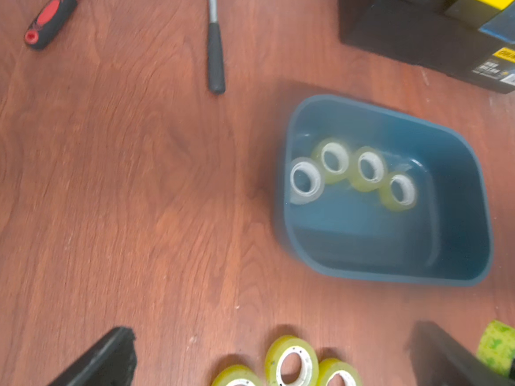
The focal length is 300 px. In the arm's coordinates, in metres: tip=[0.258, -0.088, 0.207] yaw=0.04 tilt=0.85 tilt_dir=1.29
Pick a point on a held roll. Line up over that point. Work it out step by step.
Held roll: at (501, 344)
Spot straight below the gripper: (204, 294)
Gap right in the image ≈ 0.181 m
Gap up in the image ≈ -0.026 m
Image right, in the arm's axes = (cos(yaw), sin(yaw)) = (cos(0.04), sin(0.04)) = (0.999, 0.040)
Image up, in the arm's axes = (-sin(yaw), cos(yaw)) = (-0.040, 0.999)
Move = gap right × image right + gap up × image up = 0.181 × (0.999, 0.040) + (-0.026) × (-0.040, 0.999) = (0.182, -0.019) m
New position = tip + move = (0.258, -0.088) + (0.182, -0.019) = (0.440, -0.107) m
Length of the move = √(0.182² + (-0.019)²) = 0.183 m
Lined up to begin with (within 0.02 m)? 0.183 ≥ 0.02, so no
